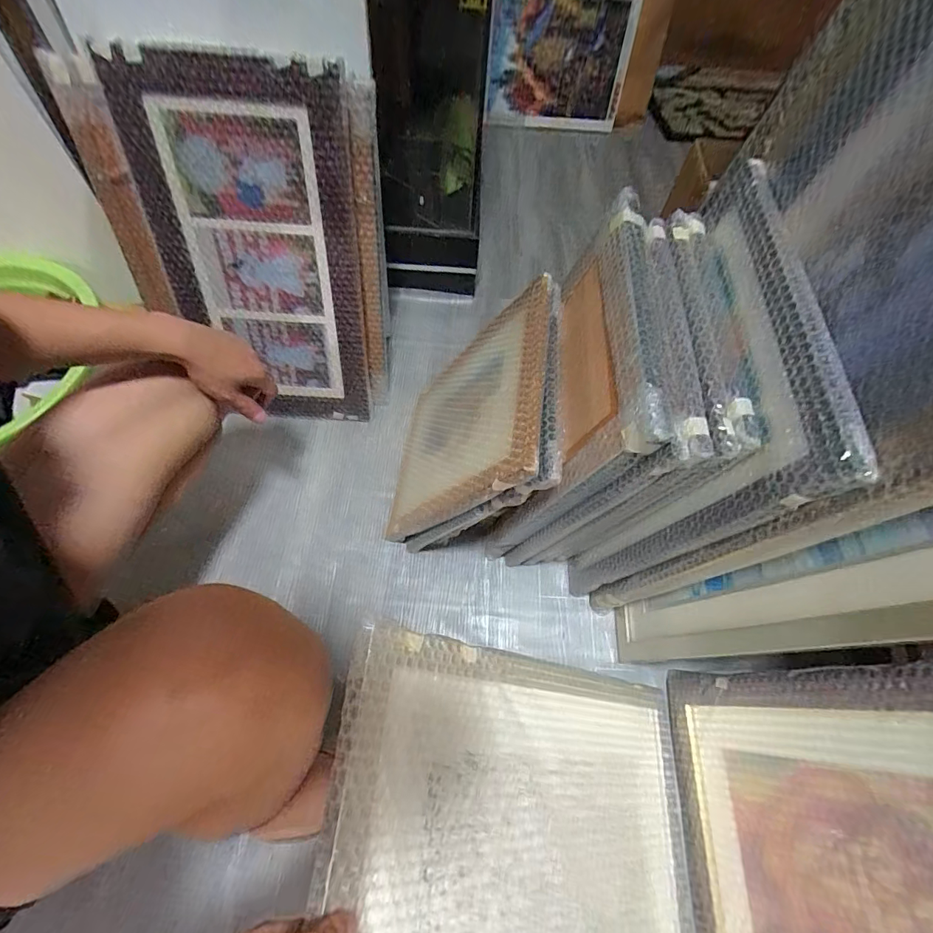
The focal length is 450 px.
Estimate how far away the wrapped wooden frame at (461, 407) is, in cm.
66.1
